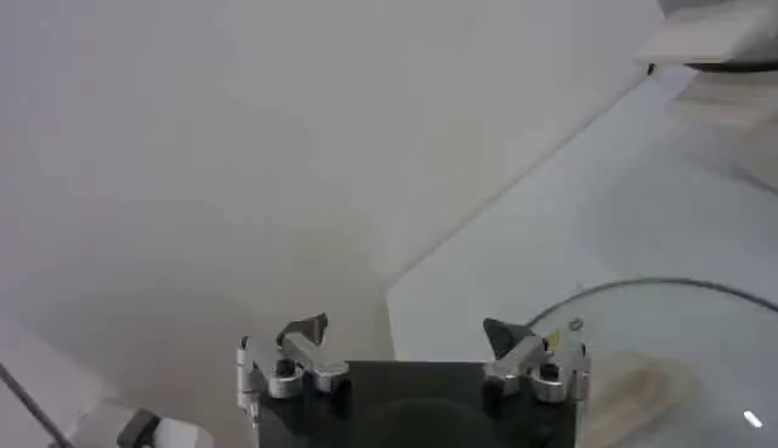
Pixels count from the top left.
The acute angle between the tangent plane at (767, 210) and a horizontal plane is 0°.
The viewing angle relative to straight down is 69°.
